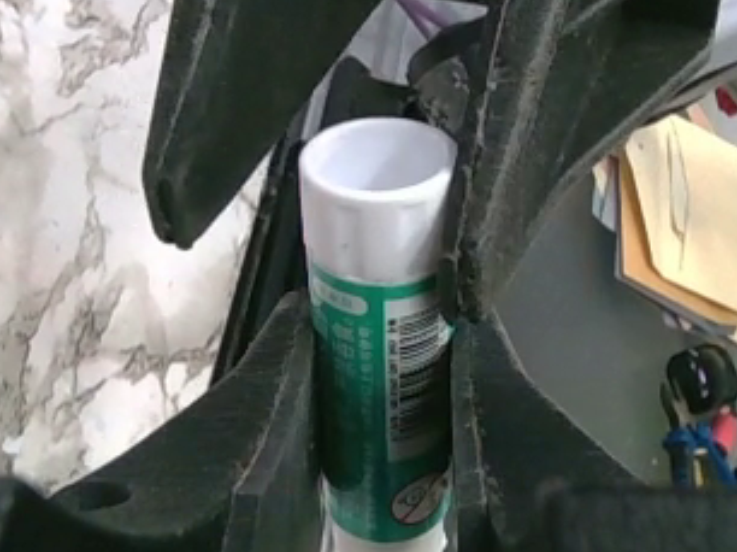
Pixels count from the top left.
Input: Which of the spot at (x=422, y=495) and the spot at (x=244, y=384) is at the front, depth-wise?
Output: Pretty sure it's the spot at (x=244, y=384).
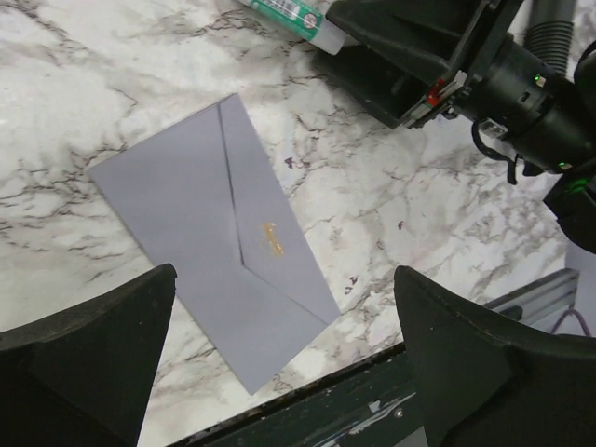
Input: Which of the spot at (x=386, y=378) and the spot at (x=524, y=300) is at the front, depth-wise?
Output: Pretty sure it's the spot at (x=386, y=378).
